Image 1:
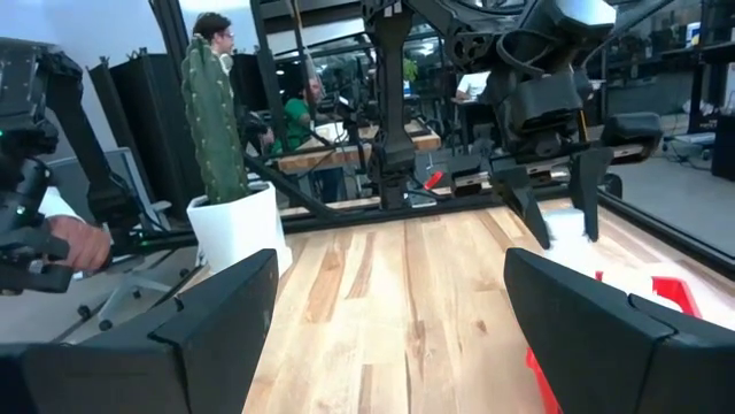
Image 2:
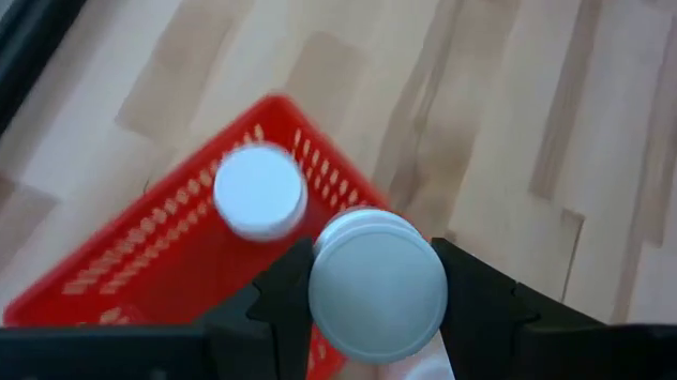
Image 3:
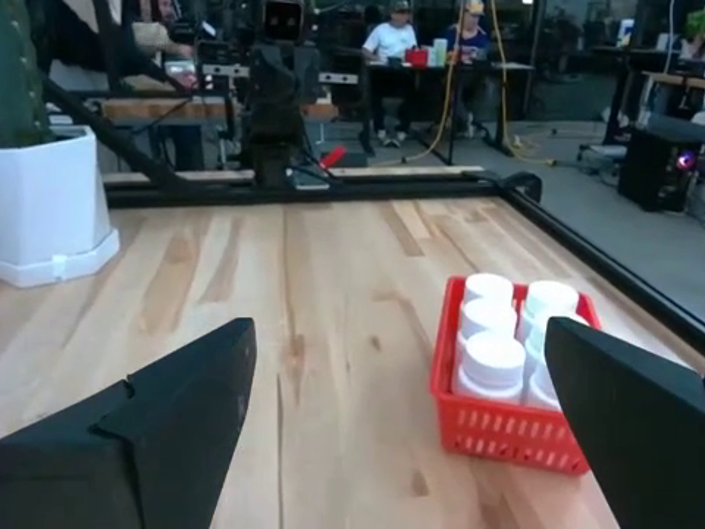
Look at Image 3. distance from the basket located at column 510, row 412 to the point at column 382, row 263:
30 centimeters
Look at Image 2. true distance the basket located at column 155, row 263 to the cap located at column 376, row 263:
16 centimeters
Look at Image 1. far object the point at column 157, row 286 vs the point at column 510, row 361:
the point at column 157, row 286
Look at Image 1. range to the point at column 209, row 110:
52 centimeters
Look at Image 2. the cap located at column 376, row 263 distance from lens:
9 centimeters
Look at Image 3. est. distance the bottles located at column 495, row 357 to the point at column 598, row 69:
535 centimeters
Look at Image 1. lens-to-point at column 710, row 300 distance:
38 centimeters
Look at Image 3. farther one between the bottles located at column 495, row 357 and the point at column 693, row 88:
the point at column 693, row 88
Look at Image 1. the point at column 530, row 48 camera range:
34 centimeters
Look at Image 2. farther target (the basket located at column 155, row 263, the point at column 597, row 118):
the point at column 597, row 118
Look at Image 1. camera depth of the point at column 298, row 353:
41 centimeters
